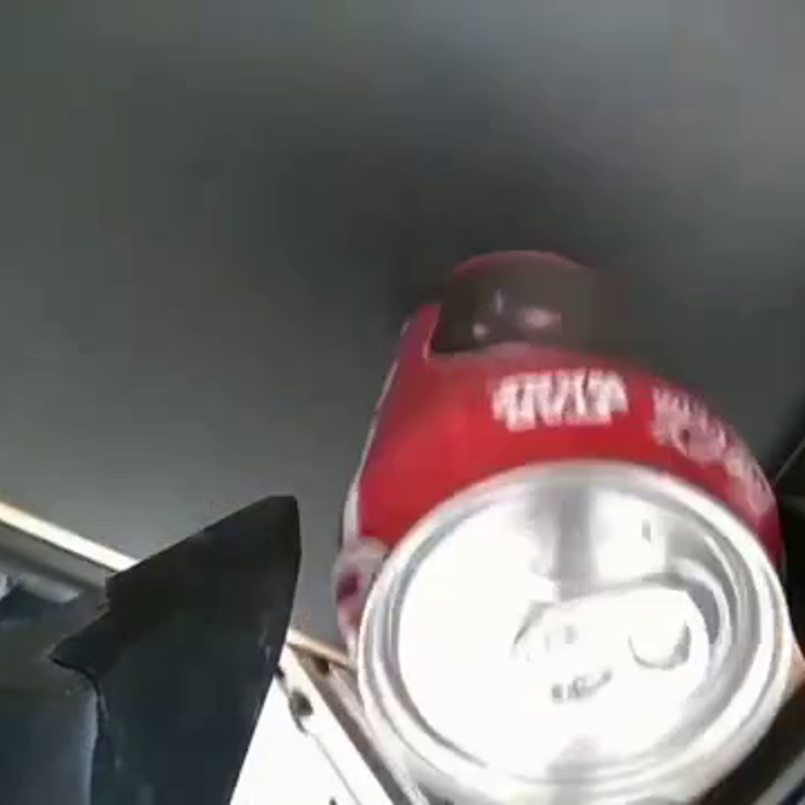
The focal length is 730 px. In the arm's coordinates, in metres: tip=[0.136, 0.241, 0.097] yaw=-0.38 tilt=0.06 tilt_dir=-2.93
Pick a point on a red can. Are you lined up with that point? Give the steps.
Red can: at (566, 584)
Going straight down, the gripper lands at: (533, 529)
Error right in the picture ≈ 0.002 m
Error up in the picture ≈ 0.008 m, after correcting for the viewing angle (in raw pixels, the point is below the landing spot)
Picture right, in the arm's axes = (cos(yaw), sin(yaw)) = (cos(-0.38), sin(-0.38)) = (0.929, -0.371)
Picture up, in the arm's axes = (-sin(yaw), cos(yaw)) = (0.371, 0.929)
Move = error right × picture right + error up × picture up = 0.002 × (0.929, -0.371) + 0.008 × (0.371, 0.929) = (0.005, 0.007) m
New position = tip + move = (0.136, 0.241) + (0.005, 0.007) = (0.141, 0.248) m
Length of the move = √(0.005² + 0.007²) = 0.009 m
Lined up (within 0.02 m)? 0.009 < 0.02, so yes
